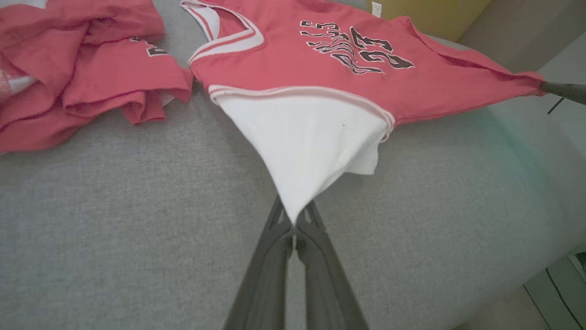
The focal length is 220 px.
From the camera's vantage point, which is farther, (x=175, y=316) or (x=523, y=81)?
(x=523, y=81)

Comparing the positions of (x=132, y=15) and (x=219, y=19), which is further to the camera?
(x=219, y=19)

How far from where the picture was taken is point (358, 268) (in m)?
0.174

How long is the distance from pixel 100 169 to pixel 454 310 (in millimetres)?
310

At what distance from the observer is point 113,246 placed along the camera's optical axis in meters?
0.131

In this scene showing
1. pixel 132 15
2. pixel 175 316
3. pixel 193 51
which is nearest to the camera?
pixel 175 316

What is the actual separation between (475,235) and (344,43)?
0.266 m

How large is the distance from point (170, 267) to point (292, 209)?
99 millimetres

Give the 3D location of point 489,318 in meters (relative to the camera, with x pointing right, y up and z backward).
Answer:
(0.540, -0.395, -0.582)

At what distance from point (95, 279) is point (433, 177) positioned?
290 millimetres

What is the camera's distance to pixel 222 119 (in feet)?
0.621

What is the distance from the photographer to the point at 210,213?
0.155m

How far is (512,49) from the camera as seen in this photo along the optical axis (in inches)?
24.16

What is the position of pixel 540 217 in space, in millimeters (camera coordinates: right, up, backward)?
(332, -57, -283)

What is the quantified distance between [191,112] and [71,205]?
4.03 inches

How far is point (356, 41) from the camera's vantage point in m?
0.301

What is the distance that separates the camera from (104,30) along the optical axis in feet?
0.555

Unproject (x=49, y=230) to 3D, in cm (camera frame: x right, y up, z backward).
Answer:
(-14.4, -3.3, -12.4)

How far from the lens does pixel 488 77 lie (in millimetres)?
294

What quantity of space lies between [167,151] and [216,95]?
5.5 centimetres

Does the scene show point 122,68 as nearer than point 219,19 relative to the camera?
Yes

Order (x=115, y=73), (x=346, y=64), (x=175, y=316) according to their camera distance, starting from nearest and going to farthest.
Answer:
(x=175, y=316) < (x=115, y=73) < (x=346, y=64)

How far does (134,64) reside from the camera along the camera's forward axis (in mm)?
164
